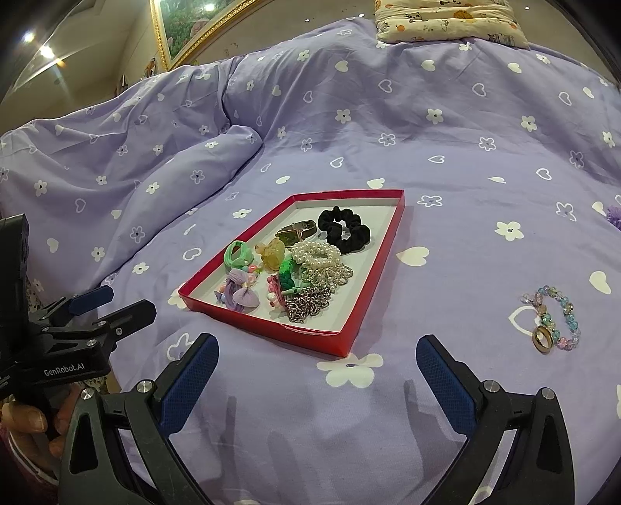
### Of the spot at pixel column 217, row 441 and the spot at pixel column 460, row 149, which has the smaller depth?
the spot at pixel column 217, row 441

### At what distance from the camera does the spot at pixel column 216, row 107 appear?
756 mm

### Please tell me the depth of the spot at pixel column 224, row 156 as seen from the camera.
670 mm

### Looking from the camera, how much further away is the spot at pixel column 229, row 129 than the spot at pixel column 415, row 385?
640 mm

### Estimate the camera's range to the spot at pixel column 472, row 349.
136 mm

